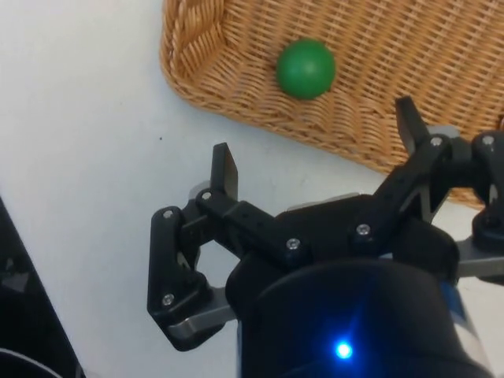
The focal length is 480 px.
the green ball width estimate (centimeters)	4.3
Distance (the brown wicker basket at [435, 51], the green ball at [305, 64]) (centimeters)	10.3
